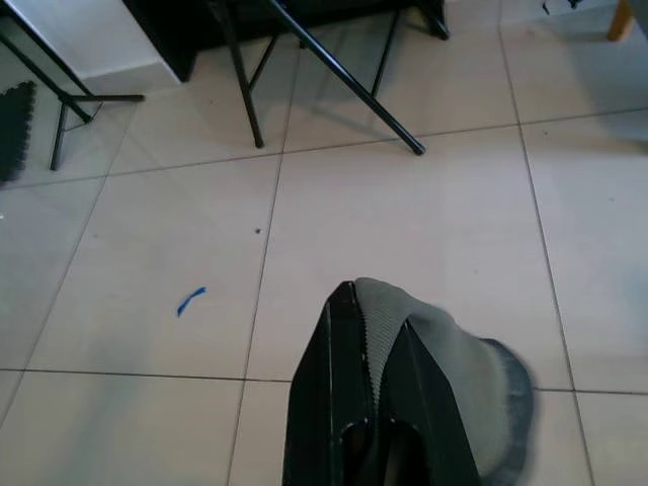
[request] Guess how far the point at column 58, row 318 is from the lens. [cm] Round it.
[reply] 102 centimeters
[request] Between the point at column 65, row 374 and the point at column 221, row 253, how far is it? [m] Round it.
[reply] 0.45 meters
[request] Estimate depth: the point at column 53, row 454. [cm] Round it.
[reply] 86 centimeters
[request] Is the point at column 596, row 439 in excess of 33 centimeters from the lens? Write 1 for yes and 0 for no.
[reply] 1
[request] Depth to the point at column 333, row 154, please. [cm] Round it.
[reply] 103 centimeters
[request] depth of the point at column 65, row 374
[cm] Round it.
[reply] 94 centimeters
